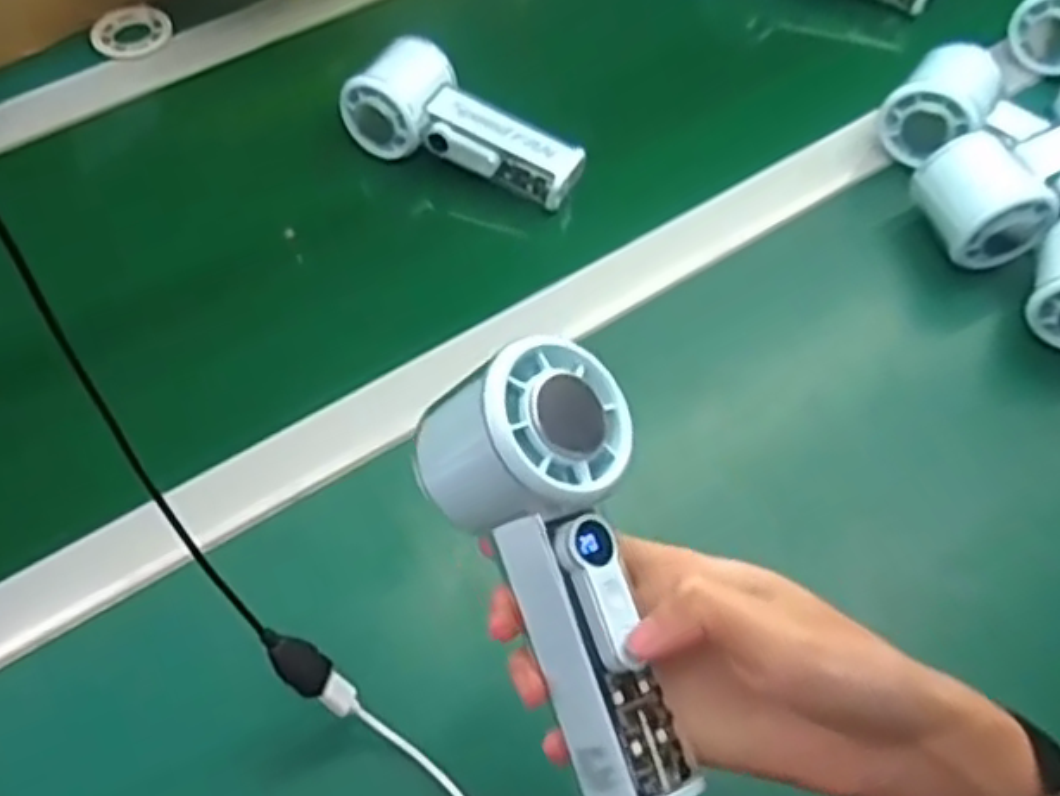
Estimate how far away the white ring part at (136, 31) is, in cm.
71.3
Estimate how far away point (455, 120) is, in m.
0.590
